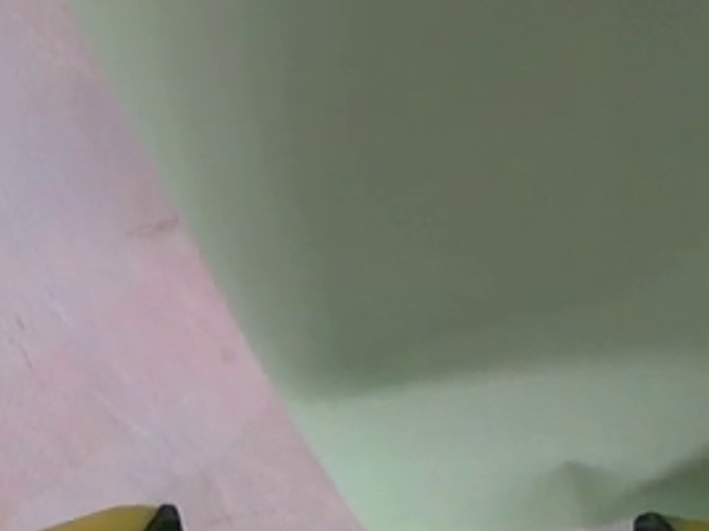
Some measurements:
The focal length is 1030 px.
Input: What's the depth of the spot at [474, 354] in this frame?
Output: 97 millimeters
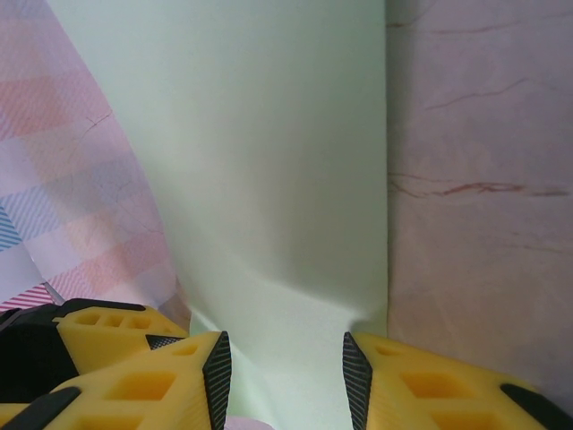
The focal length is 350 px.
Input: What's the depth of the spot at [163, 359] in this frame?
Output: 73 millimeters
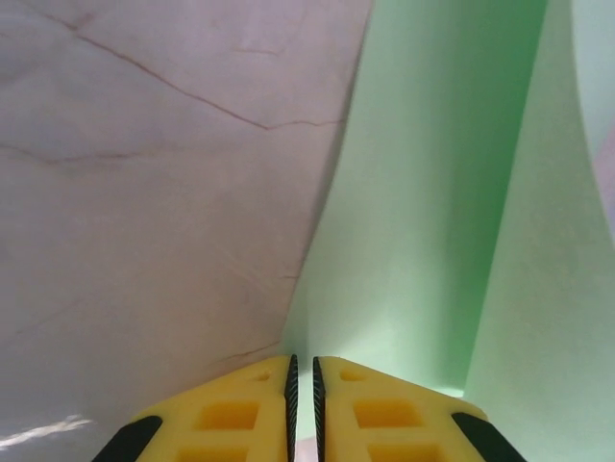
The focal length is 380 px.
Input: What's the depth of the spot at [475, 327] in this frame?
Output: 112 millimeters
